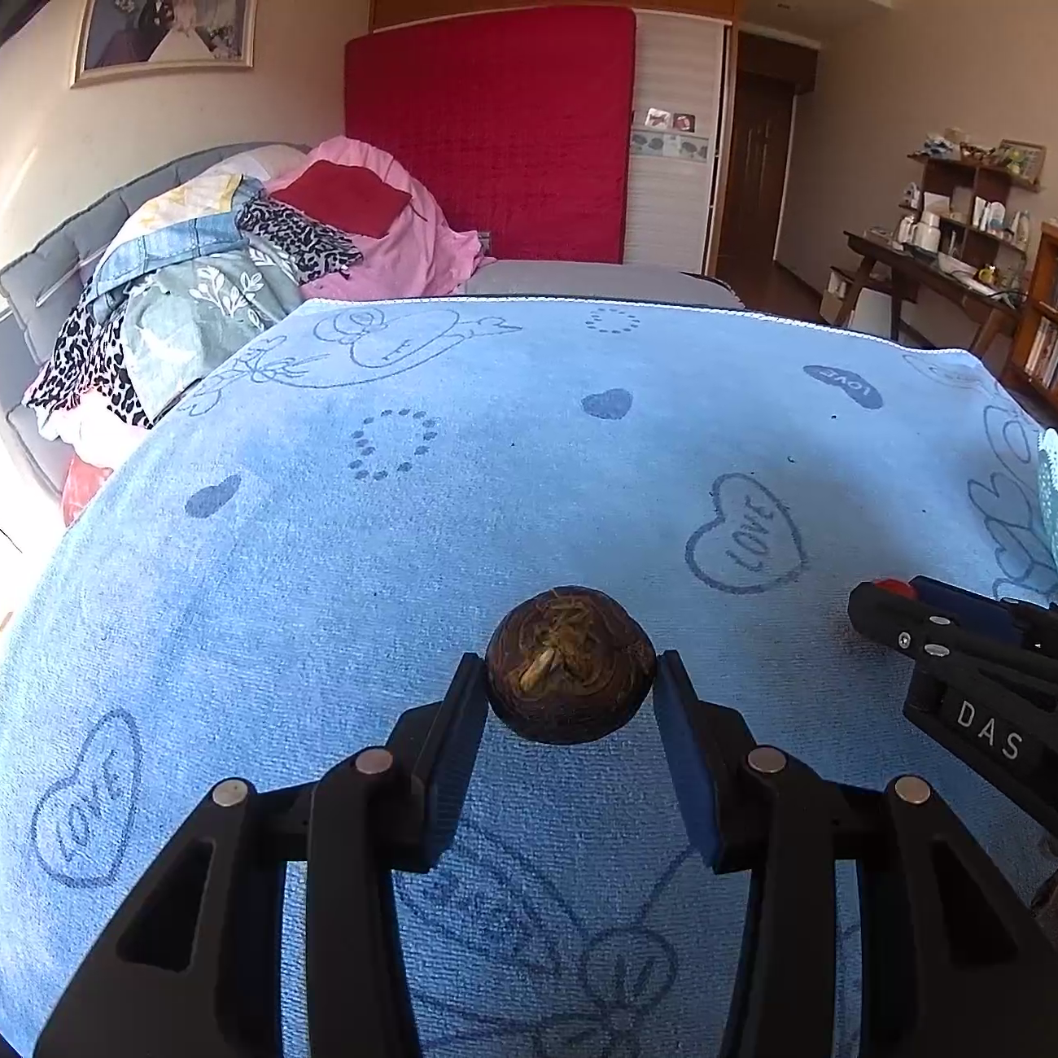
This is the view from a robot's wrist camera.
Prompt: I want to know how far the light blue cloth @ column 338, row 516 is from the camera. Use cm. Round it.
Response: approximately 21 cm

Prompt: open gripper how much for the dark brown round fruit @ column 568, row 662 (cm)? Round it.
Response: approximately 4 cm

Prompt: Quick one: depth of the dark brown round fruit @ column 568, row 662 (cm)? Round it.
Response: approximately 11 cm

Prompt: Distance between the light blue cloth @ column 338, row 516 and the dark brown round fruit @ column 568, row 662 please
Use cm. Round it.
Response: approximately 15 cm

